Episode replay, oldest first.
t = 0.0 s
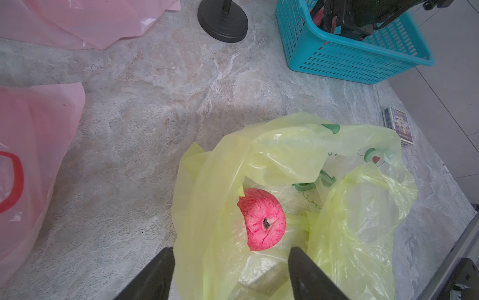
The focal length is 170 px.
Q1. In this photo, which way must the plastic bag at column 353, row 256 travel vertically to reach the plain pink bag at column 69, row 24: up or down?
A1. Up

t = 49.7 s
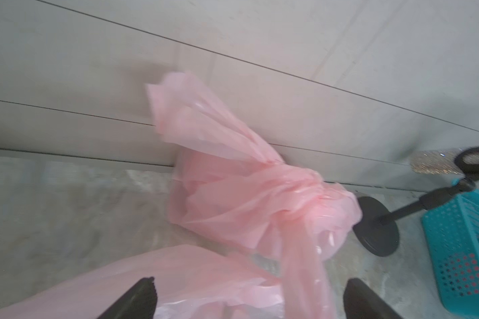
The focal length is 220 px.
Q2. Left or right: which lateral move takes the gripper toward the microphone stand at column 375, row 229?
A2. Right

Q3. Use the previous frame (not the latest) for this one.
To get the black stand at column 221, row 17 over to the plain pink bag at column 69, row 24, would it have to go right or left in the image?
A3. Left

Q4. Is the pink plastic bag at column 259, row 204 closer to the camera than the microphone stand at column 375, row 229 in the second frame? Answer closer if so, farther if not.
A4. Closer

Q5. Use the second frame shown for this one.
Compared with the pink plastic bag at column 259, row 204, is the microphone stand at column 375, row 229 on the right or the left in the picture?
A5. Right

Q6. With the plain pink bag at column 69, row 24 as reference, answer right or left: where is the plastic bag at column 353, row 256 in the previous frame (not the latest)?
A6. Right

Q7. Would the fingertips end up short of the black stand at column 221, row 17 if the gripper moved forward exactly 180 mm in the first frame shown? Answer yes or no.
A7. Yes

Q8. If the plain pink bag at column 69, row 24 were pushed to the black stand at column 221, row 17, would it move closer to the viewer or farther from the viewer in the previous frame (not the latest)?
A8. Farther

